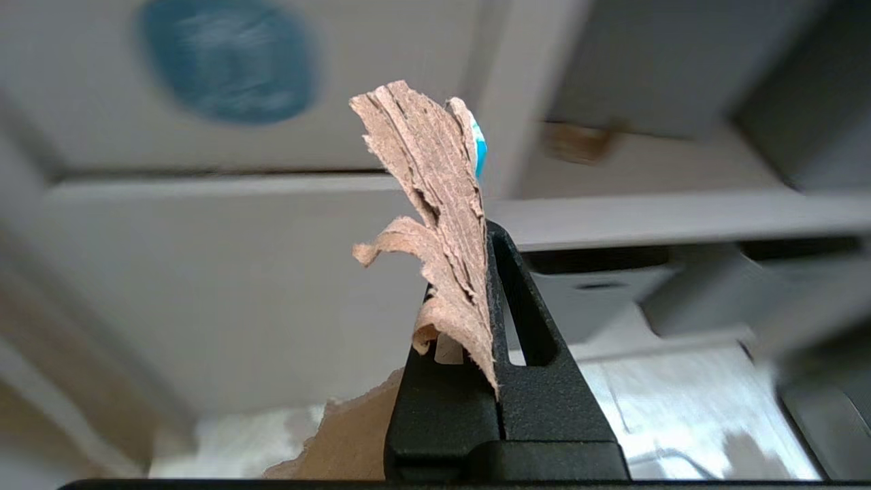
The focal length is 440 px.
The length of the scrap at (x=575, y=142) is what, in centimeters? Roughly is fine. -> 10 centimeters
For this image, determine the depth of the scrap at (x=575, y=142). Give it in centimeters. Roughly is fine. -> 61 centimeters
